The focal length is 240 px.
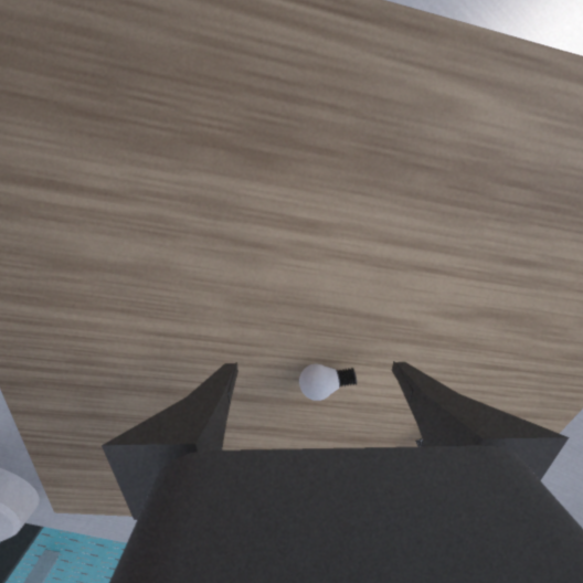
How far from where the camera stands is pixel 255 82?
0.351 ft

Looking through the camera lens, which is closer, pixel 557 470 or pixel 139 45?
pixel 139 45

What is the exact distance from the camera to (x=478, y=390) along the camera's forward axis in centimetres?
18.6

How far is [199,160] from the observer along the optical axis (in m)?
0.118

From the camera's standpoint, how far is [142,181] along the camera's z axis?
12.1cm

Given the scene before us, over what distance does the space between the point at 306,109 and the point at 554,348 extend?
227 mm

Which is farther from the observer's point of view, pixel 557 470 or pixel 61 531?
pixel 61 531

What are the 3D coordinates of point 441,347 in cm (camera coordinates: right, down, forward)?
(10.5, 4.0, 16.8)

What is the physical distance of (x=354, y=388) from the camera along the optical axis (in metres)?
0.181

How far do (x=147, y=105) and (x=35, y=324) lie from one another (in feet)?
0.479

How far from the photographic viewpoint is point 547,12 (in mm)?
102

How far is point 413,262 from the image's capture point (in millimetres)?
142

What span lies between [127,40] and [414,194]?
143 mm

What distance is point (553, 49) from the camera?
0.106 m

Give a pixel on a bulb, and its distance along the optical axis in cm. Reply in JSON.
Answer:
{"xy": [325, 381], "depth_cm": 15.2}

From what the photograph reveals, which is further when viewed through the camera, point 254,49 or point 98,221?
point 98,221

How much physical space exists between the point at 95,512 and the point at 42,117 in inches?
13.23

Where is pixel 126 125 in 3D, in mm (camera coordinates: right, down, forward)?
(-74, -75, 112)
